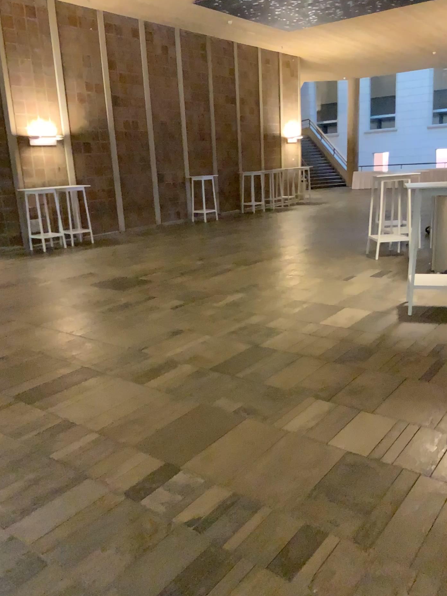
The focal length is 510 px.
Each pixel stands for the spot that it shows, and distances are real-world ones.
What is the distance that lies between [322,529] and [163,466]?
34.4 inches

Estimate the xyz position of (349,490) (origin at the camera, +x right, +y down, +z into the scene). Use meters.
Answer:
(0.57, 0.88, 2.37)

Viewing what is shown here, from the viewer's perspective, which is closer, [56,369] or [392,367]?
[392,367]

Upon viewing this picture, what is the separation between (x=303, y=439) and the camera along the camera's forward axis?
9.25 ft

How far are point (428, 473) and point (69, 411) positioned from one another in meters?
2.13

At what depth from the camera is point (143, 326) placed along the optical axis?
485cm

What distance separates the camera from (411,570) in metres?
1.91

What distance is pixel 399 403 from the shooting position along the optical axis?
3145 millimetres

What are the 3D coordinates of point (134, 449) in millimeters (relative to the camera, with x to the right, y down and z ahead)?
(-484, 822, 2800)

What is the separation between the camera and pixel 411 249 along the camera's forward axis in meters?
4.70

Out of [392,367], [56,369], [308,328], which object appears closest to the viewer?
[392,367]

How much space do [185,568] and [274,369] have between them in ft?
6.34

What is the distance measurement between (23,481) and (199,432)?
0.95 meters

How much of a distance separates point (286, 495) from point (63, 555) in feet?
3.20

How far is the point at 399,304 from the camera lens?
4991 mm

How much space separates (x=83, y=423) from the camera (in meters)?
3.13

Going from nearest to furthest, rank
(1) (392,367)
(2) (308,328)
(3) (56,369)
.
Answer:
(1) (392,367)
(3) (56,369)
(2) (308,328)

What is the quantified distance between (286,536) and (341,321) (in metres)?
2.86

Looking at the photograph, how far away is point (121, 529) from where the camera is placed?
2.19 metres

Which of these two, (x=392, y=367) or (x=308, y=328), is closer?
(x=392, y=367)

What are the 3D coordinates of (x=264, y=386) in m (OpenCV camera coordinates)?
(0.28, 0.60, 3.50)

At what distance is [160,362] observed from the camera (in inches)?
157
